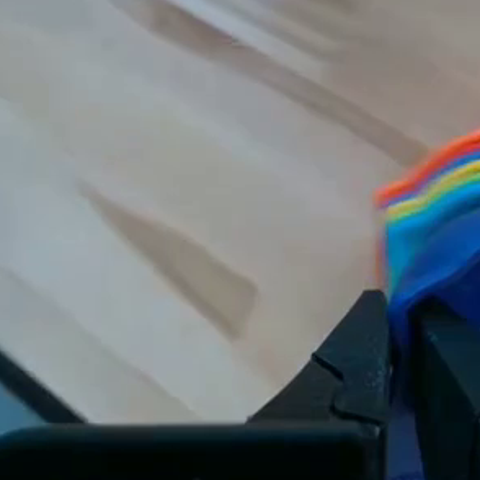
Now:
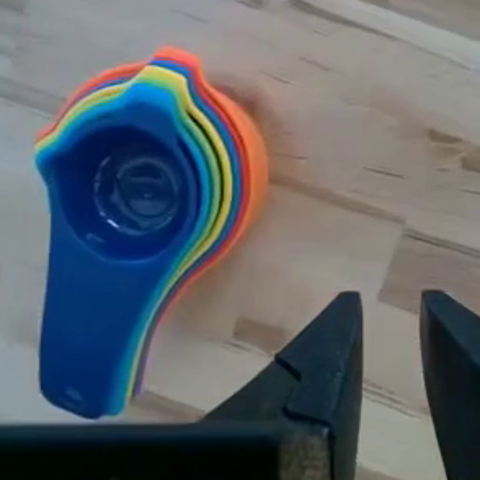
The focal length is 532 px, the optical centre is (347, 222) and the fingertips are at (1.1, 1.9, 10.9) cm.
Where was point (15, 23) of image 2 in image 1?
[337, 20]
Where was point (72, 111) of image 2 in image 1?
[451, 176]
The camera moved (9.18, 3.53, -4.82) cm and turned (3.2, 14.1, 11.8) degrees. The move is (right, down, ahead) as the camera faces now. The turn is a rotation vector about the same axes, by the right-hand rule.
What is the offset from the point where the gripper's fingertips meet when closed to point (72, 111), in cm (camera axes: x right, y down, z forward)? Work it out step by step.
Same point in image 1: (451, 176)
Lens distortion: small
Corrected for the turn = (451, 176) rotated by (-3.2, -14.1, -11.8) degrees = (311, 200)
Parallax in x = 311 - 72 = 239 px
Pixels from centre = 311 - 347 = -36 px
Depth = (focal length * move right - pixels from centre * move ahead) / parallax = (532 * 9.18 - (-36) * (-4.82)) / 239 = (4883.76 - 173.52) / 239 = 4710.24 / 239 = 19.7 cm
Right of the camera = (x - centre x) * depth / focal length = (72 - 347) * 19.7 / 532 = -10.2 cm
Down from the camera = (y - centre y) * depth / focal length = (111 - 222) * 19.7 / 532 = -4.1 cm
From the fingertips = (right, down, depth) - fingertips = (-10.2, -4.1, 19.7) - (1.1, 1.9, 10.9) = (-11.3, -6.0, 8.8) cm
Is that point where the fingertips would close? no
